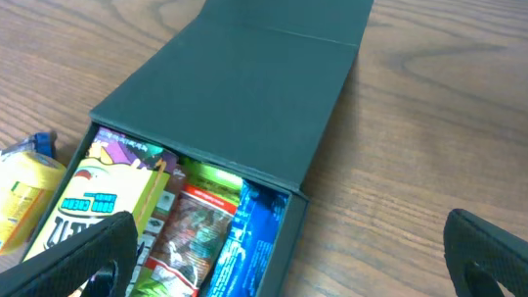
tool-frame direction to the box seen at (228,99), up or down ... down
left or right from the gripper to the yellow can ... left
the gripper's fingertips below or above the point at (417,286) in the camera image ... above
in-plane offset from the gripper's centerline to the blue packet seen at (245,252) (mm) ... left: 33, down: 135
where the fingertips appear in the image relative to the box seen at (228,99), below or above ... below
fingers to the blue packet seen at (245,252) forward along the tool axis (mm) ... 118
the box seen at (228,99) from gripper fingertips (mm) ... 208
